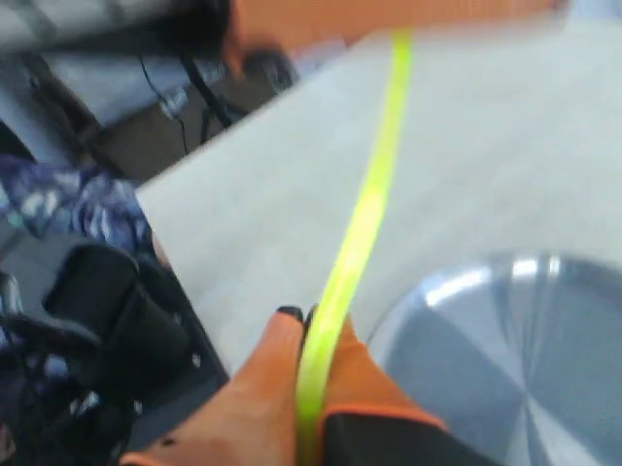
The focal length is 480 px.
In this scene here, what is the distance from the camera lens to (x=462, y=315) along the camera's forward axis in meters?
0.426

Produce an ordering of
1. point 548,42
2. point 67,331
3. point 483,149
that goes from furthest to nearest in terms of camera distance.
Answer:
point 548,42, point 483,149, point 67,331

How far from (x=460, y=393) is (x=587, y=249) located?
17.4cm

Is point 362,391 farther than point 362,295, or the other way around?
point 362,295

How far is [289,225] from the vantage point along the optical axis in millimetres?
623

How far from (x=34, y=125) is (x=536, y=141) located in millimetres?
1574

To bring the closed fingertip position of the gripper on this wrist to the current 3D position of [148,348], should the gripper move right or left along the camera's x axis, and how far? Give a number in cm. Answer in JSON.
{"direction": "left", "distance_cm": 15.3}

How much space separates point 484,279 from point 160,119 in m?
1.666

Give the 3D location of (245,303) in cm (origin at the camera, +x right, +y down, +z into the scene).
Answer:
(-7.4, 10.4, 55.4)

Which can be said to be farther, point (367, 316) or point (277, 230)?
point (277, 230)

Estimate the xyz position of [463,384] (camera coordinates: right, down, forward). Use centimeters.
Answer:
(12.2, 13.7, 38.5)

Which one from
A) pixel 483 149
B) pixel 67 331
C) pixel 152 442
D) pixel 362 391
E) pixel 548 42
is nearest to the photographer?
pixel 362 391

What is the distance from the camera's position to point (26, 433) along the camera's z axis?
460mm

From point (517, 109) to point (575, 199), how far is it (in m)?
0.181

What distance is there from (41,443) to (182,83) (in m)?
1.520

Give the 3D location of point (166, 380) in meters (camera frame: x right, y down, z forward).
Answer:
(-0.143, 0.167, 0.484)

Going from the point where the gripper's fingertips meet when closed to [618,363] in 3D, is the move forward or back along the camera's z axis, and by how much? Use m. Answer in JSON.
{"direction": "forward", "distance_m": 0.228}

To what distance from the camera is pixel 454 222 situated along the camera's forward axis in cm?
51.1

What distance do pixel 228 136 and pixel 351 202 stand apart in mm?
378

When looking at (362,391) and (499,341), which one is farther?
(499,341)

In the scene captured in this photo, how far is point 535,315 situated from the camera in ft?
1.310

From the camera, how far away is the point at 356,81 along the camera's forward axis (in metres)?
0.841

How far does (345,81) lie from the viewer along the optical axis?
0.859 metres

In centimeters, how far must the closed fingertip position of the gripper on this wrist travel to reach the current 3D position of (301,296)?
41.0

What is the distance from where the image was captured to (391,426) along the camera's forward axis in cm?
6.8

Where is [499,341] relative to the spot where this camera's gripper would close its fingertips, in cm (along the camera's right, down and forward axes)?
(15.6, 7.3, 27.7)

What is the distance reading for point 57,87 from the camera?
167.3cm
